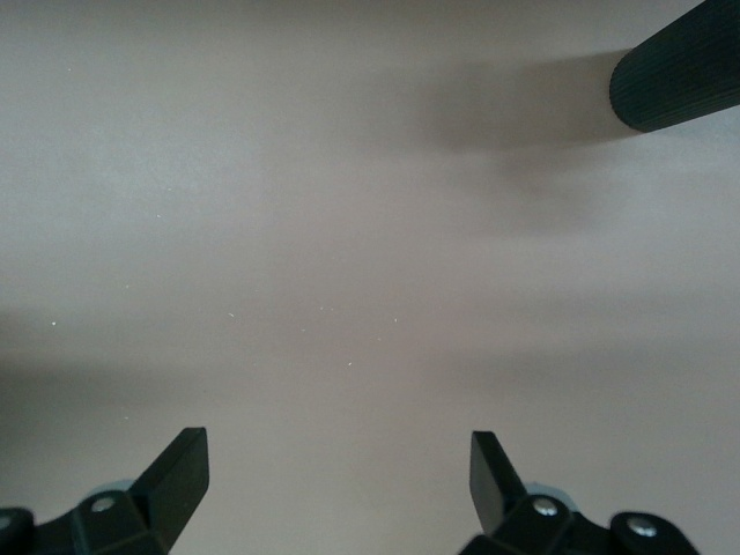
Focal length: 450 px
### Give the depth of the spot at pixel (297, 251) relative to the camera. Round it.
53 cm

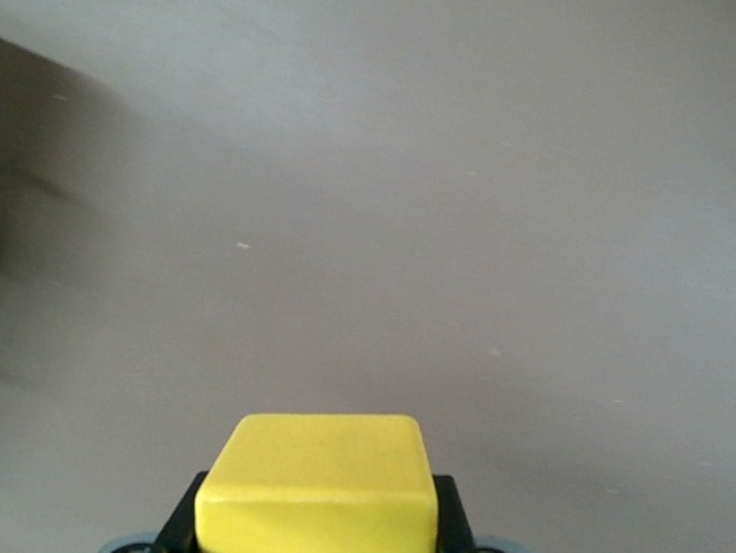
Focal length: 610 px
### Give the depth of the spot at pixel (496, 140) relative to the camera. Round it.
47 cm

